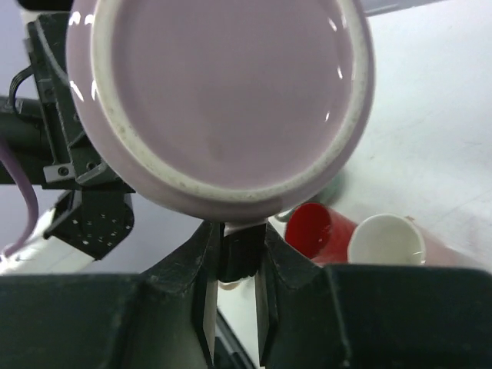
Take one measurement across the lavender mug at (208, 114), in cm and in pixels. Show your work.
Actual size ~ 9.1 cm
Edge pixels: (78, 114), (368, 114)
Size in pixels = 368 - 78 = 290 px
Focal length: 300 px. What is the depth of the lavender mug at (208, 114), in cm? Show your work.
Distance = focal length * actual size / size in pixels = 300 * 9.1 / 290 = 9.4 cm
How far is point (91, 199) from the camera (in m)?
0.262
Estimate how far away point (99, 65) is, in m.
0.083
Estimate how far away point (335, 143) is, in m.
0.100
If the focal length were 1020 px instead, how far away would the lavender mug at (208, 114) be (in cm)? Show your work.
Distance = focal length * actual size / size in pixels = 1020 * 9.1 / 290 = 32.0 cm
